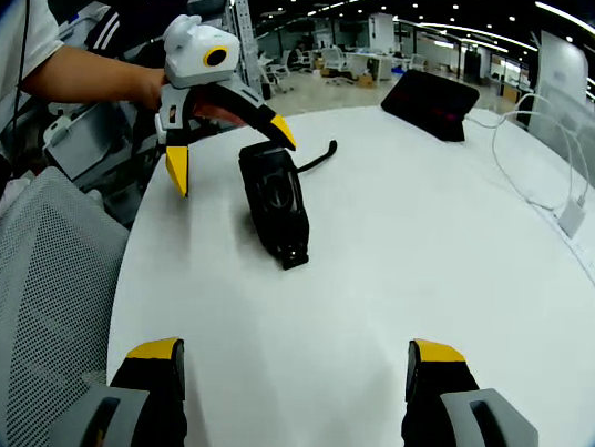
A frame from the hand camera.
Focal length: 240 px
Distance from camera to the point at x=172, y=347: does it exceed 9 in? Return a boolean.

false

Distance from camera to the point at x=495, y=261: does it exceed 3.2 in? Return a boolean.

true

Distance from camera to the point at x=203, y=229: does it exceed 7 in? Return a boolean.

true

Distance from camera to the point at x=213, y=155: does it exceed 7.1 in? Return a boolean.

true

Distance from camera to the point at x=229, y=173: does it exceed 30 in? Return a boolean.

false

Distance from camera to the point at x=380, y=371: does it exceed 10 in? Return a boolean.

false

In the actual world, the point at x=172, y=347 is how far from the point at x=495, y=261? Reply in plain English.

Around 11.0 in.

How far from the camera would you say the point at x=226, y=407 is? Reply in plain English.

Roughly 4.7 in.

